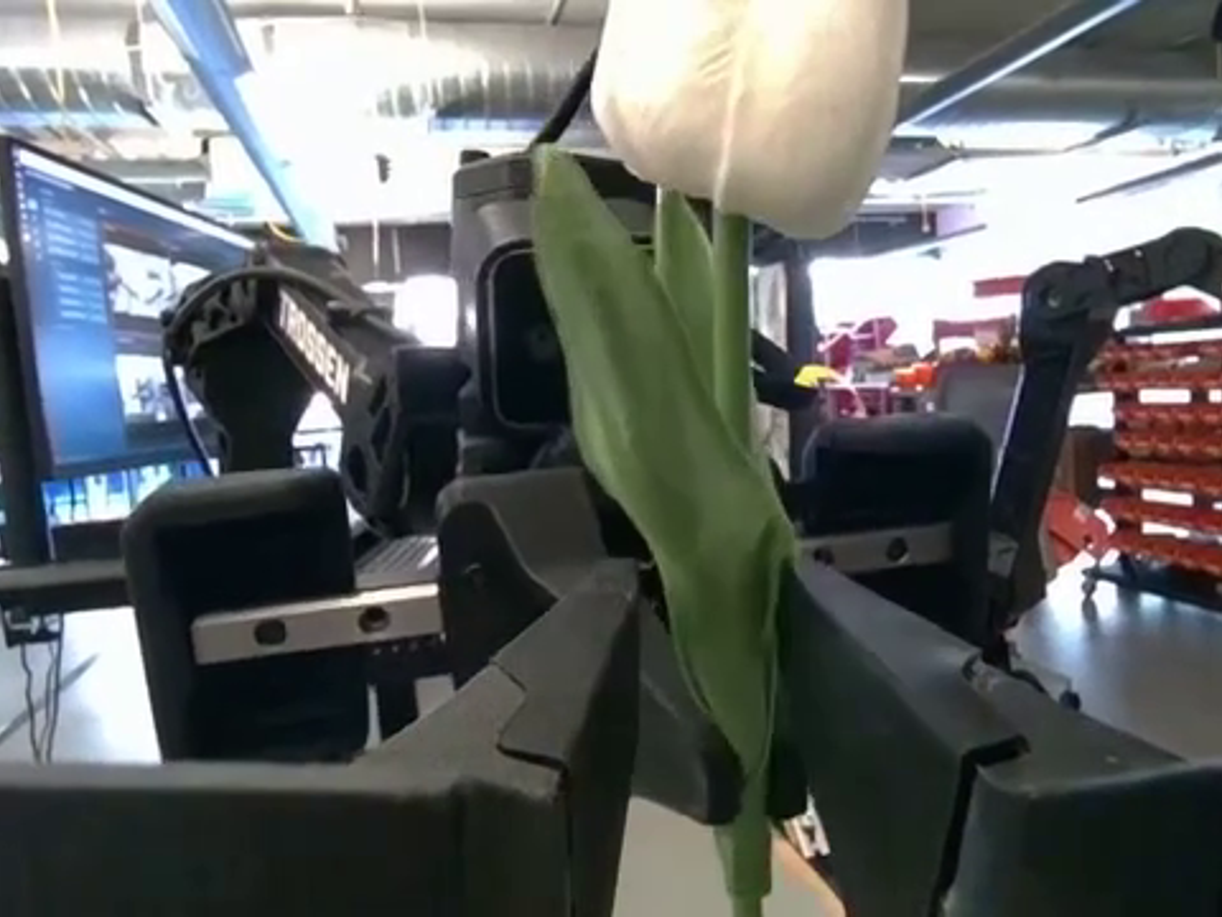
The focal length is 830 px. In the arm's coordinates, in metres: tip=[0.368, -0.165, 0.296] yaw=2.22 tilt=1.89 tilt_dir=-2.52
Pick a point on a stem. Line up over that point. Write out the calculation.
Stem: at (729, 227)
Spot straight below the gripper: (723, 713)
Offset right in the image ≈ 0.006 m
Offset up in the image ≈ -0.006 m (as if seen from straight overhead; perspective puts the point's pixel above the landing spot)
Image right, in the arm's axes = (cos(yaw), sin(yaw)) = (cos(2.22), sin(2.22)) = (-0.605, 0.797)
Image up, in the arm's axes = (-sin(yaw), cos(yaw)) = (-0.797, -0.605)
Move = offset right × image right + offset up × image up = 0.006 × (-0.605, 0.797) + (-0.006) × (-0.797, -0.605) = (0.001, 0.008) m
Target = tip + move = (0.368, -0.165) + (0.001, 0.008) = (0.369, -0.157) m
Length of the move = √(0.001² + 0.008²) = 0.008 m
Already lined up (within 0.02 m)? 0.008 < 0.02, so yes
